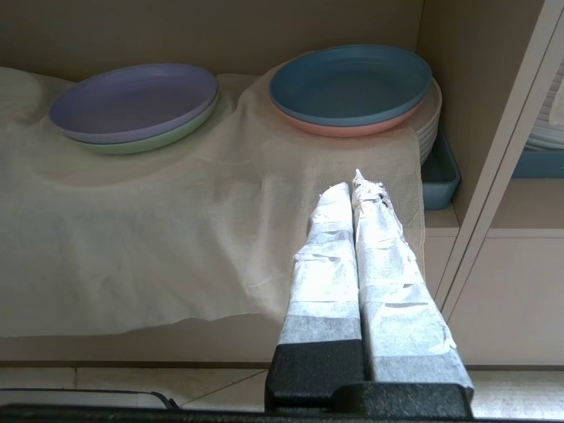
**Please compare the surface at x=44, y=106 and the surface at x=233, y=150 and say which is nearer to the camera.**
The surface at x=233, y=150

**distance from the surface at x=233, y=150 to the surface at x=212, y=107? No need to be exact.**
~2 in

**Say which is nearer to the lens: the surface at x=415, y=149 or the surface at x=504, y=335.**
The surface at x=415, y=149

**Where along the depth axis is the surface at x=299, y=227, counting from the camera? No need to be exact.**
~16 in

